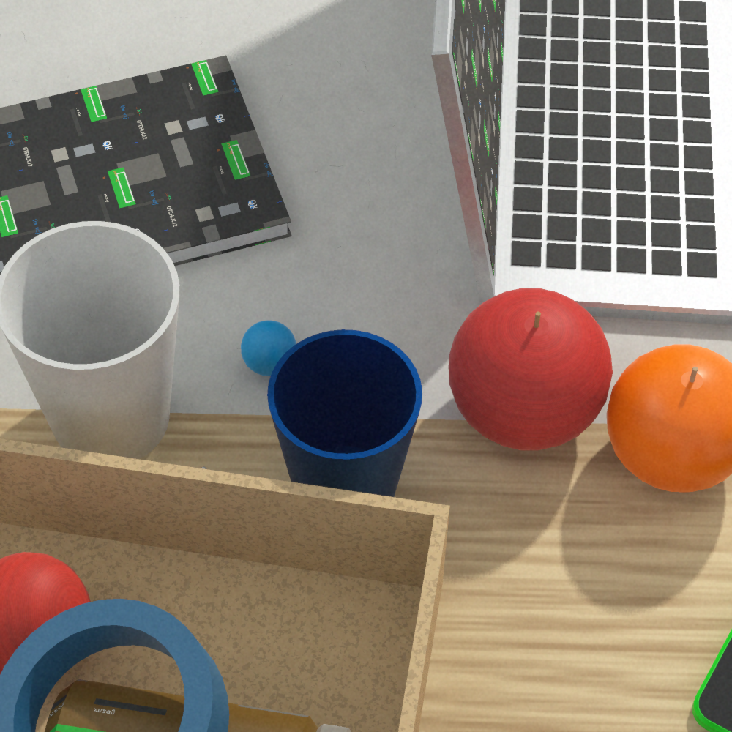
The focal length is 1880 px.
The spot at pixel 151,12 — depth? Use meters.
It's roughly 1.137 m from the lens.
Please tell me the depth of the spot at pixel 28,493 as seen from the camera. Use meters.
0.904 m or so.
Can you tell how far the cup at 92,320 is from the camera? Use meters.
It's 0.955 m away.
The spot at pixel 195,556: less than 2 m from camera?
yep
I'd like the distance from the camera to the ball at 266,345. Use meters.
0.968 m.
